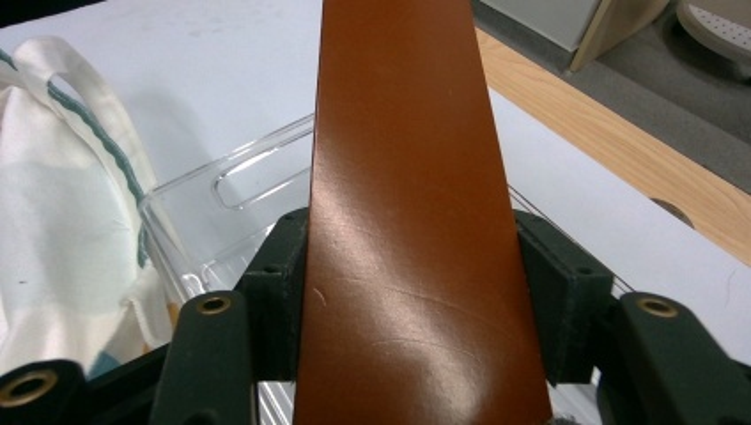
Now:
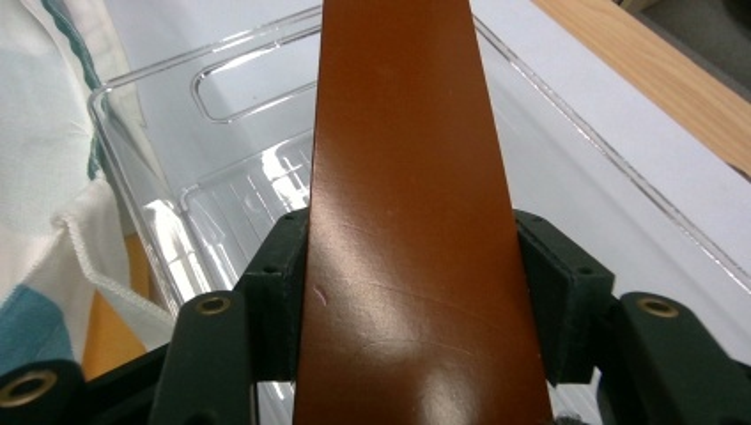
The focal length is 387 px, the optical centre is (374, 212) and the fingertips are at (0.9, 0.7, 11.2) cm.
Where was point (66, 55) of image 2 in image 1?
[107, 166]
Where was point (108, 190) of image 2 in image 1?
[156, 273]
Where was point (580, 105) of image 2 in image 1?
[527, 166]
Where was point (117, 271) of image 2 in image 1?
[165, 336]
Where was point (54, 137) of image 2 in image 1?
[101, 233]
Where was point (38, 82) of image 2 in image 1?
[86, 189]
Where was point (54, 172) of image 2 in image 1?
[102, 262]
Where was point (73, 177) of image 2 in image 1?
[117, 264]
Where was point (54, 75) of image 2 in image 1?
[97, 182]
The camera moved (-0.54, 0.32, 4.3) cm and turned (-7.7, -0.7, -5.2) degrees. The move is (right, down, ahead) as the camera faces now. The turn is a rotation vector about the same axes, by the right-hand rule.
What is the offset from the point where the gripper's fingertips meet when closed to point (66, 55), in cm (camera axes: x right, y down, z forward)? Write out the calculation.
In image 1: (107, 166)
Lens distortion: small
With the camera's turn undone = (107, 166) rotated by (7.7, 0.7, 5.2) degrees = (114, 88)
Disparity in x = 114 - 66 = 48 px
Pixels from centre = 114 - 374 = -260 px
Depth = (focal length · move right - pixels from centre · move ahead) / disparity = (387 · (-0.54) - (-260) · 4.3) / 48 = (-208.98 - (-1118)) / 48 = 909.02 / 48 = 18.9 cm
Right of the camera ≈ -15.2 cm
Down from the camera ≈ -7.8 cm
Offset = (right, down, depth) - fingertips = (-15.2, -7.8, 18.9) - (0.9, 0.7, 11.2) = (-16.1, -8.5, 7.7) cm
Between the fingers? no
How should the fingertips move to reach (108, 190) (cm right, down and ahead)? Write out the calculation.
In image 1: (156, 273)
Lens distortion: small
With the camera's turn undone = (156, 273) rotated by (7.7, 0.7, 5.2) degrees = (162, 201)
Disparity in x = 162 - 108 = 54 px
Pixels from centre = 162 - 374 = -212 px
Depth = (focal length · move right - pixels from centre · move ahead) / disparity = (387 · (-0.54) - (-212) · 4.3) / 54 = (-208.98 - (-911.6)) / 54 = 702.62 / 54 = 13.0 cm
Right of the camera = (x - centre x) · depth / focal length = (108 - 374) · 13.0 / 387 = -8.9 cm
Down from the camera = (y - centre y) · depth / focal length = (190 - 212) · 13.0 / 387 = -0.7 cm
Offset = (right, down, depth) - fingertips = (-8.9, -0.7, 13.0) - (0.9, 0.7, 11.2) = (-9.8, -1.4, 1.8) cm
Between the fingers? no
